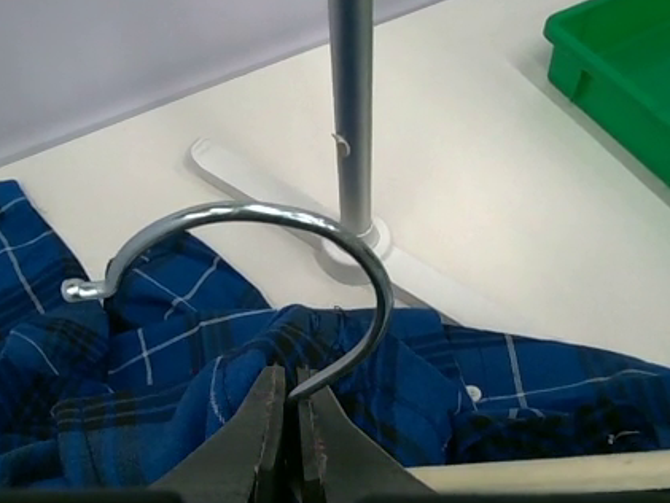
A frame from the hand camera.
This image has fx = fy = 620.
the spot at x=475, y=177 depth from viewpoint: 57.0 centimeters
depth to the spot at x=524, y=209: 54.5 centimeters
distance from camera to the spot at x=635, y=378: 33.5 centimeters
the spot at x=565, y=121 depth estimate: 60.7 centimeters
distance from camera to the spot at x=78, y=45: 58.2 centimeters
